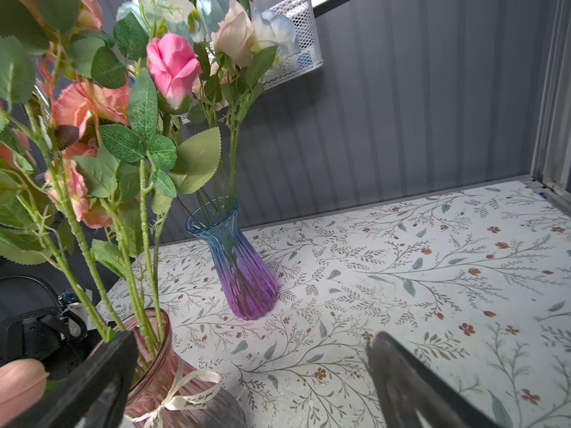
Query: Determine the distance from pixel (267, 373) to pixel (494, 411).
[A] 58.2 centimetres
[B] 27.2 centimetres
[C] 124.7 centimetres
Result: B
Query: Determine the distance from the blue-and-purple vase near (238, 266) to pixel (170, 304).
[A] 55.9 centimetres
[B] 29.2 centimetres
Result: B
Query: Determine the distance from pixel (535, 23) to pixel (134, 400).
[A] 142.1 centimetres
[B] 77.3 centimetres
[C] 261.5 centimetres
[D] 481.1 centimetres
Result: B
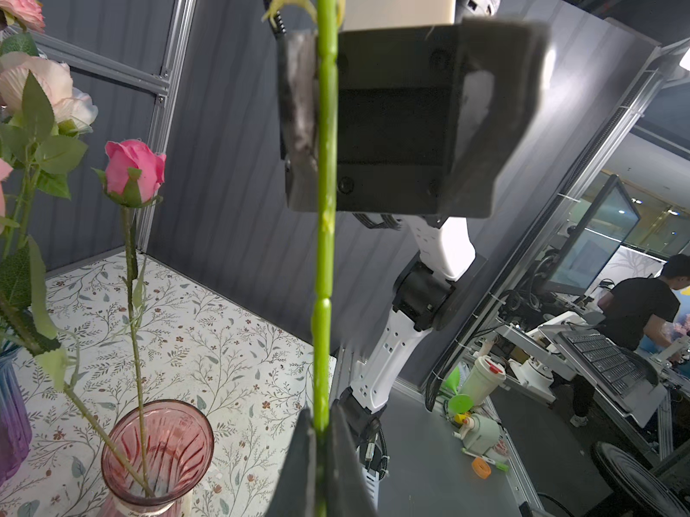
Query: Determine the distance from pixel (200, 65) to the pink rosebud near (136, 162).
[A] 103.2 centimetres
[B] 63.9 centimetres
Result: B
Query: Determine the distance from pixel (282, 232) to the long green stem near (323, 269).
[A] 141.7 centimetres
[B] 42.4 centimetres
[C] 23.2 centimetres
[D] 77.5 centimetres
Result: D
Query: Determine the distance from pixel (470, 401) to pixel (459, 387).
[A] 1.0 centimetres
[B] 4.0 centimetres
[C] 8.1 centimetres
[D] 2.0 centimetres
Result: C
